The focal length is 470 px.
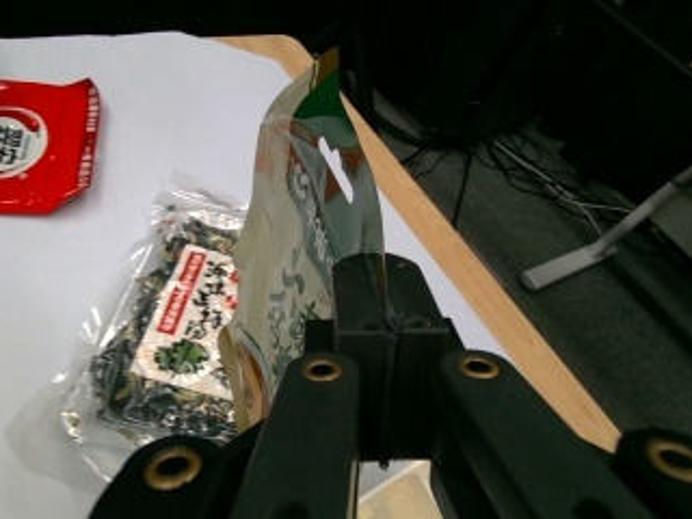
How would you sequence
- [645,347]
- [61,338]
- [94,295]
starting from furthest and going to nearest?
[645,347] > [94,295] > [61,338]

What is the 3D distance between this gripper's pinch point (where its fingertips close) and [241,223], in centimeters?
32.3

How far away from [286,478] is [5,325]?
0.351 meters

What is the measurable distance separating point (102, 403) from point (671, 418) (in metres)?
1.617

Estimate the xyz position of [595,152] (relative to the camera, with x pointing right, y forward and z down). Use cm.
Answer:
(103.8, 197.8, -44.6)

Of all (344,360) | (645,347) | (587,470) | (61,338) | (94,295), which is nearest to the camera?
(587,470)

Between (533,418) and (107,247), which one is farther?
(107,247)

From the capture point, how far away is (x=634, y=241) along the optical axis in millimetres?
1882

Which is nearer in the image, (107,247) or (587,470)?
(587,470)

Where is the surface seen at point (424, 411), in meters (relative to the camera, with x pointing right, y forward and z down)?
(0.013, 0.080, 0.026)

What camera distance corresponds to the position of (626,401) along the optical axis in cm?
138.7

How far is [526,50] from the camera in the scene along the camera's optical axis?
4.707 ft

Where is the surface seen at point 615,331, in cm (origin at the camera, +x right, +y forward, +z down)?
(86.9, 153.8, 23.4)

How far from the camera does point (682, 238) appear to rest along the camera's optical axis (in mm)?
1484

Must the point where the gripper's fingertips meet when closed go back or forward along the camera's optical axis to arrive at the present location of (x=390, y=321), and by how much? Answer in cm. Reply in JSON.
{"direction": "back", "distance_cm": 3.2}

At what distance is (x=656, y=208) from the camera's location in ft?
4.859

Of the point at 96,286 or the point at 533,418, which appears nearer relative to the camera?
the point at 533,418

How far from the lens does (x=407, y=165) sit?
5.540 ft

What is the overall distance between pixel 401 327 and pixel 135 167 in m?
0.419

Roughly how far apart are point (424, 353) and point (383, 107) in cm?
184.1

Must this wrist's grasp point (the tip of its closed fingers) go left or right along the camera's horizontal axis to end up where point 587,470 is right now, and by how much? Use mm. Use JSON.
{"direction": "right", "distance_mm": 20}

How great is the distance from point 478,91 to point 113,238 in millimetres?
1472

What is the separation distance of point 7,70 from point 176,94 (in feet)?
0.516

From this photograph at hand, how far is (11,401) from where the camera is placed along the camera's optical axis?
0.957 feet

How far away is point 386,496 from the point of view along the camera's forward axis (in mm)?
297

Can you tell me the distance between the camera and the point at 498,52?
1453 millimetres

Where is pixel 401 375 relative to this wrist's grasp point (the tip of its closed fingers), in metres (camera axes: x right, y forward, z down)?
(0.004, -0.034, 0.013)
